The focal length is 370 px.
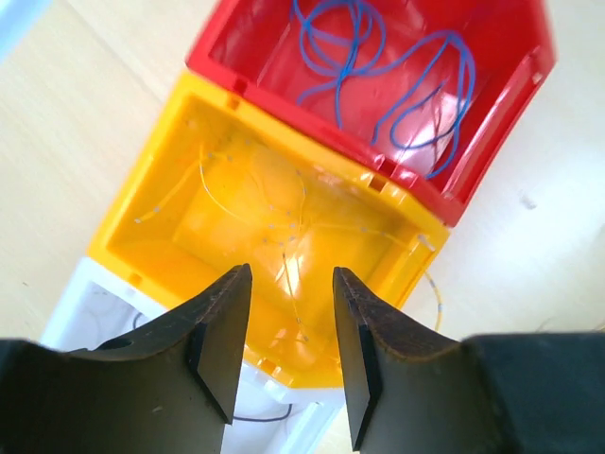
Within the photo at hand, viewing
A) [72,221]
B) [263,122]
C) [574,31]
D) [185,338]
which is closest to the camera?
[185,338]

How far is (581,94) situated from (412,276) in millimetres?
172

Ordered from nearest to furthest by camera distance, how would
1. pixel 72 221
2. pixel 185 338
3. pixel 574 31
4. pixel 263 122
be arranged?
1. pixel 185 338
2. pixel 263 122
3. pixel 574 31
4. pixel 72 221

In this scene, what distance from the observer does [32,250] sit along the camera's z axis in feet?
0.98

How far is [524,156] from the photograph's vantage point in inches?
9.96

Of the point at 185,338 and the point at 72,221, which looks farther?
the point at 72,221

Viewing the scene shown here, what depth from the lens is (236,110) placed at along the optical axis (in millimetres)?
194

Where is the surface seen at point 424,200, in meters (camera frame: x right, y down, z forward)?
(0.063, -0.017, 0.196)

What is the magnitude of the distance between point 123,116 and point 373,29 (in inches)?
7.81

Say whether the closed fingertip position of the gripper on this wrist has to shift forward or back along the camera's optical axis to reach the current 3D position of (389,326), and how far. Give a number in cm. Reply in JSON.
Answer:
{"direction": "back", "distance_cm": 6.5}

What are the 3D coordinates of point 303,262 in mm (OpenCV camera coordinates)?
(-1, 22, 270)

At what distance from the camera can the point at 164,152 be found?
206 mm

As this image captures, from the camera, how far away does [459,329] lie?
26.3 cm

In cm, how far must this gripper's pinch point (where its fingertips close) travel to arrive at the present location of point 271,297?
12.8

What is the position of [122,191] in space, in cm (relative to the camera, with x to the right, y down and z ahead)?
(-10.1, -2.2, 20.3)

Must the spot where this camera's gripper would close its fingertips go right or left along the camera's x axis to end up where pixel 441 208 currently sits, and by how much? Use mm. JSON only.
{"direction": "right", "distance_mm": 83}

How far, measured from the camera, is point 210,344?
0.288ft

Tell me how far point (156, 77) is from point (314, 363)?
238 mm

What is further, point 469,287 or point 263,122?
point 469,287

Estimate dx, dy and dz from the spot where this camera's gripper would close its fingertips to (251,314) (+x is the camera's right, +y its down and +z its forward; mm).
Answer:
(-28, 35, 84)

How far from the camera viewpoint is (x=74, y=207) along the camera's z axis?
0.29 metres

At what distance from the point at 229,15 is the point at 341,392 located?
0.23 metres

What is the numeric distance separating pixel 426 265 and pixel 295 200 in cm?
10.1

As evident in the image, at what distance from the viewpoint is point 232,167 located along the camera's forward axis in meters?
0.27

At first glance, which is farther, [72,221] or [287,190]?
[72,221]

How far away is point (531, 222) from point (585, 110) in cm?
8.3

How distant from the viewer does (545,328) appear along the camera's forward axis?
0.840 feet
